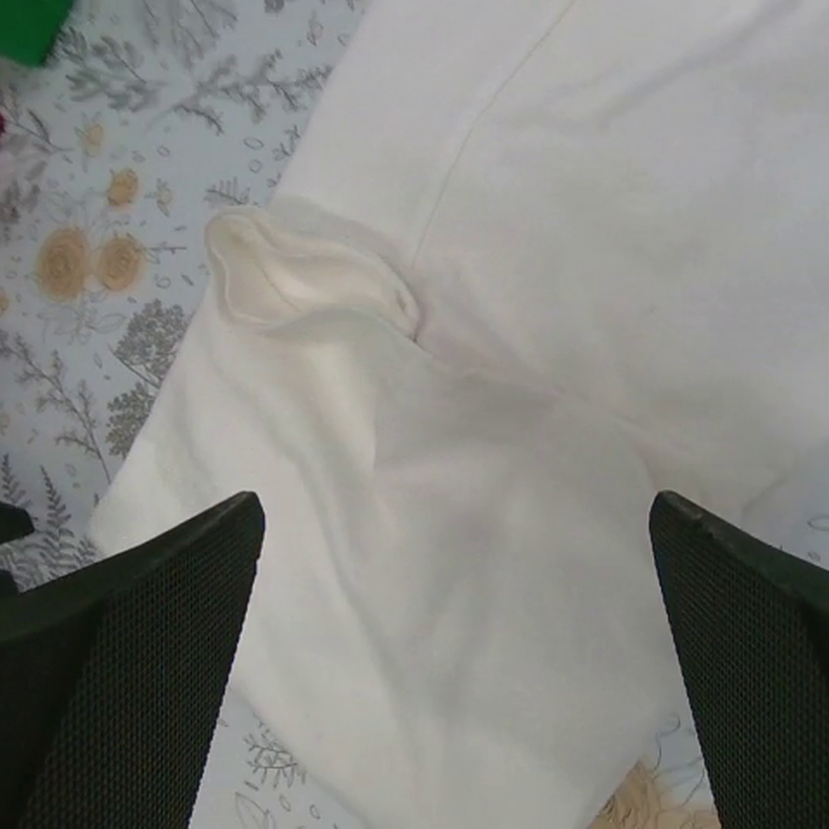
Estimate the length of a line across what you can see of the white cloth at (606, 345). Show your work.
Actual size ≈ 24.4 cm
Edge pixels: (319, 109), (773, 482)
Apparent size = √((773 − 319)² + (482 − 109)²) = 588 px
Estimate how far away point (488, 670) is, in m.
0.246
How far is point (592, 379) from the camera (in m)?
0.257
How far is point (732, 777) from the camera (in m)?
0.105
